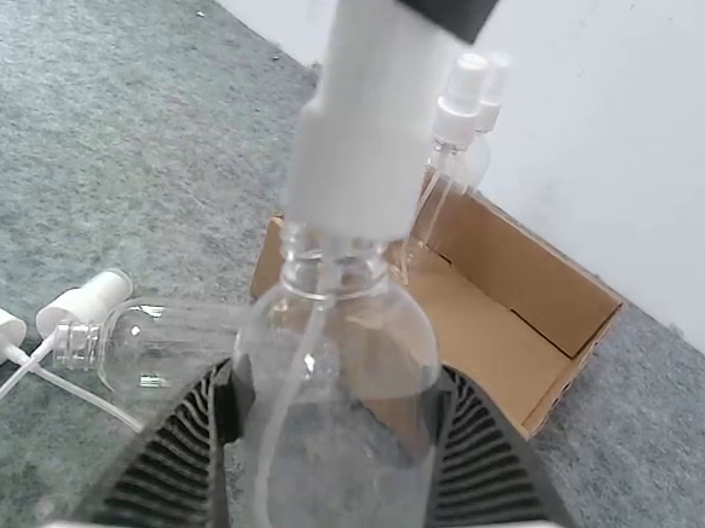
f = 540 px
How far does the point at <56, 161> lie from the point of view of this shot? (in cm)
32.6 centimetres, roughly.
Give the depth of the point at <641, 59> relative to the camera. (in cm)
Depth: 38.4 centimetres.
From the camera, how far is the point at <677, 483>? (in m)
Its depth is about 0.309 metres.
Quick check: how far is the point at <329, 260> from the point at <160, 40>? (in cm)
About 48.3 centimetres apart.
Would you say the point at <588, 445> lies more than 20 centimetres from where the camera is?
yes
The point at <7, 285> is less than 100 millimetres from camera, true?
no
